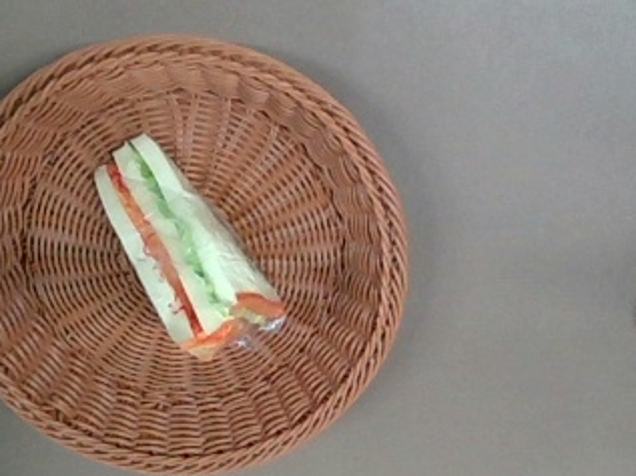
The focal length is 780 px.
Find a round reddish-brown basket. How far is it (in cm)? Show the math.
Position in the image: (47, 342)
Endpoints: (173, 37), (173, 472)
Size in pixels = 472 - 37 = 435 px
Actual size ≈ 28.7 cm
Distance = focal length × actual size / size in pixels = 780 × 28.7 / 435 = 51.5 cm
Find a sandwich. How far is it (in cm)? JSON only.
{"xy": [185, 246], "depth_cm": 44.3}
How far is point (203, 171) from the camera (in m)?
0.513
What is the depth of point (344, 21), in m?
0.504
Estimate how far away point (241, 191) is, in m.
0.517
